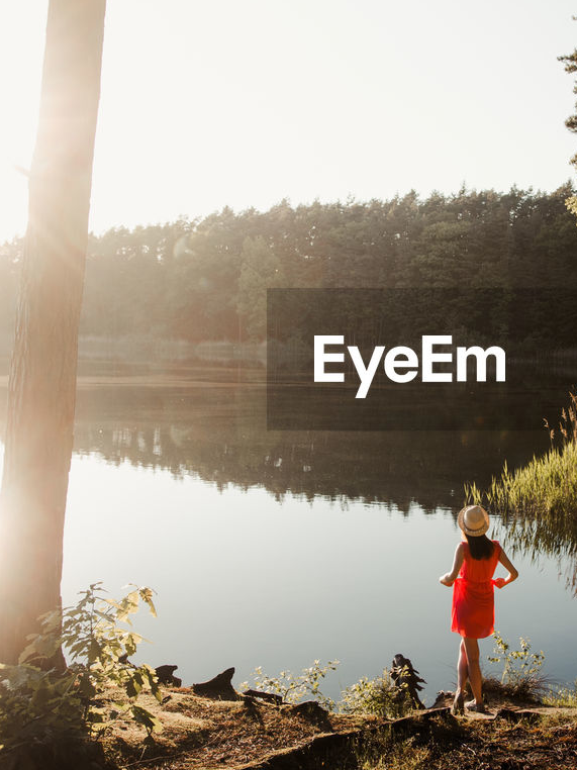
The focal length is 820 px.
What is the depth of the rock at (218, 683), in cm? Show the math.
Endpoints: (191, 689), (235, 690)
Physical span ≈ 29.0 cm
Apparent span = √((235 - 191)² + (690 - 689)²) = 44 px
Depth = focal length · physical span / apparent span = 820 · 29.0 / 44 = 540.5 cm
